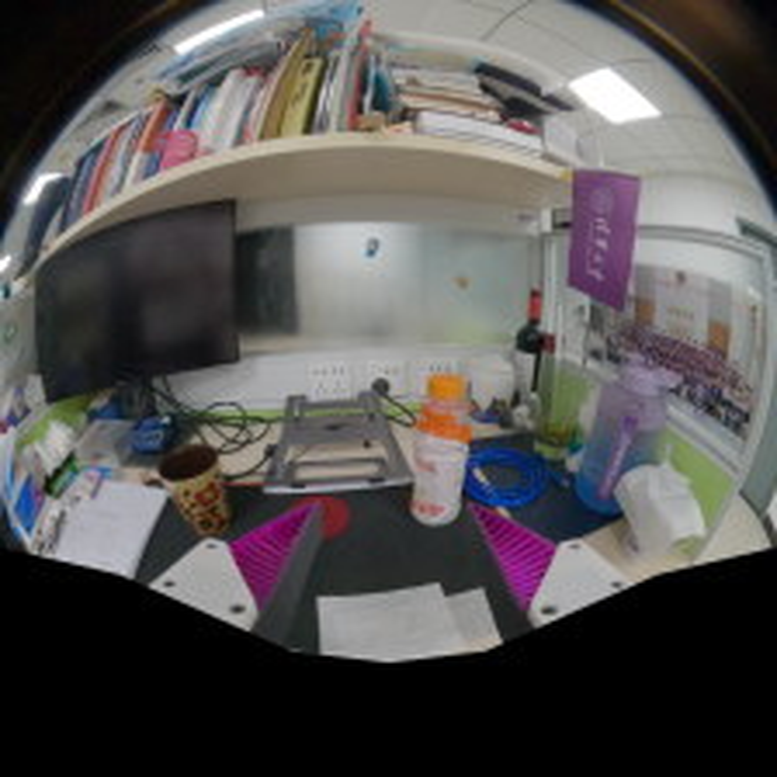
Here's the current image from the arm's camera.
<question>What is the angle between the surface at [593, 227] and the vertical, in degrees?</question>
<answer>2</answer>
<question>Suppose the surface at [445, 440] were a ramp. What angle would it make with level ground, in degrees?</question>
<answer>78</answer>
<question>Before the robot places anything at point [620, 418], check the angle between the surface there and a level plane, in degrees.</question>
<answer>89</answer>
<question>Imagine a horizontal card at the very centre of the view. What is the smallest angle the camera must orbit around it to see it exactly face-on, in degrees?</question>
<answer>68</answer>
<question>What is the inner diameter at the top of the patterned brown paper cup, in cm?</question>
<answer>8.2</answer>
